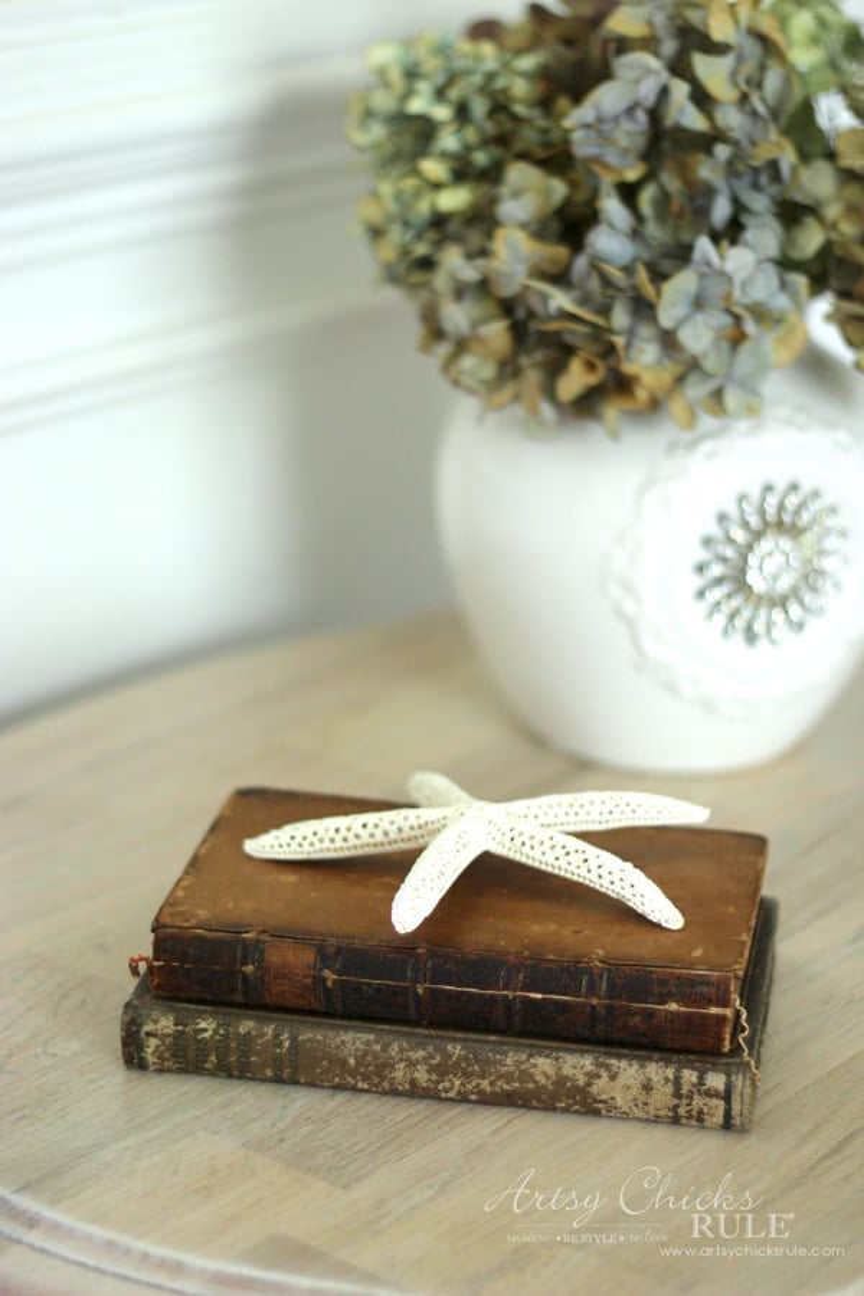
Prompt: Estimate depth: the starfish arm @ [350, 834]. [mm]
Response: 757 millimeters

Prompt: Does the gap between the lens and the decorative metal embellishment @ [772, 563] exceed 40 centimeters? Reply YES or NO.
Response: YES

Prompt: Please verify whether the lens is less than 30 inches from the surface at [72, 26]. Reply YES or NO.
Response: NO

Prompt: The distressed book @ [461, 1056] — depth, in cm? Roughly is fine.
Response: 73 centimeters

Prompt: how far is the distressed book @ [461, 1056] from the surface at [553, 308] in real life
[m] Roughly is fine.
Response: 0.26 meters

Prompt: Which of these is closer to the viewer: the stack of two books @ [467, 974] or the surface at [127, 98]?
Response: the stack of two books @ [467, 974]

